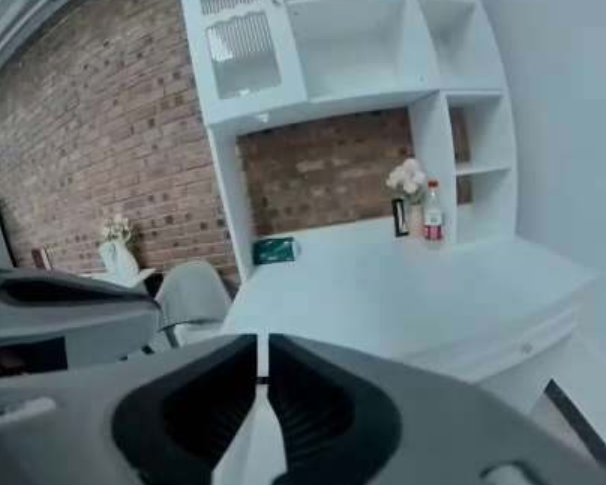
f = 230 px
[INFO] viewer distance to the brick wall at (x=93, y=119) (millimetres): 752
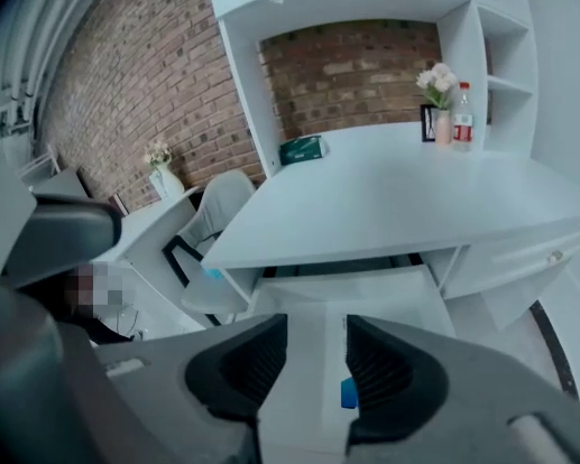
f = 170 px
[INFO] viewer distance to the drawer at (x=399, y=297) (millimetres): 283
